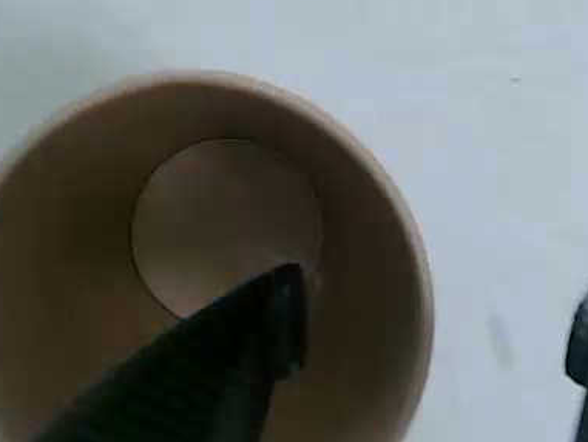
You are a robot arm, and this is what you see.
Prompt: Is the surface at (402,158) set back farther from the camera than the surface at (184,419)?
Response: yep

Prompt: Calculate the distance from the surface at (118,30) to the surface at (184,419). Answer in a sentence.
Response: As the crow flies, the surface at (118,30) to the surface at (184,419) is 13.0 cm.

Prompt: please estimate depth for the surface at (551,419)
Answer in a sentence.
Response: The depth at the surface at (551,419) is 21.4 cm.

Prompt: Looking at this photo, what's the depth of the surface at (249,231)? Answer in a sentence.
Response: The distance from the camera to the surface at (249,231) is 19.0 cm.

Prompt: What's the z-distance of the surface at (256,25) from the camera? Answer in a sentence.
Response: The depth of the surface at (256,25) is 19.3 cm.

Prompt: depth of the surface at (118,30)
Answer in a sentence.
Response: Measured from the camera, the surface at (118,30) is 19.3 cm away.

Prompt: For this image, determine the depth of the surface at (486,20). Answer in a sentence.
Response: The z-distance from the camera to the surface at (486,20) is 19.2 cm.

